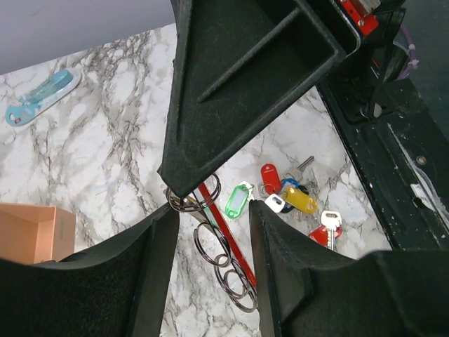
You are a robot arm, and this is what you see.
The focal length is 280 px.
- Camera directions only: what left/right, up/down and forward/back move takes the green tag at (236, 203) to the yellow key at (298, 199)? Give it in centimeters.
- Right: 8.1 cm, up: 0.8 cm and back: 2.1 cm
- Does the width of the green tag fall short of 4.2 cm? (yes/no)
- Yes
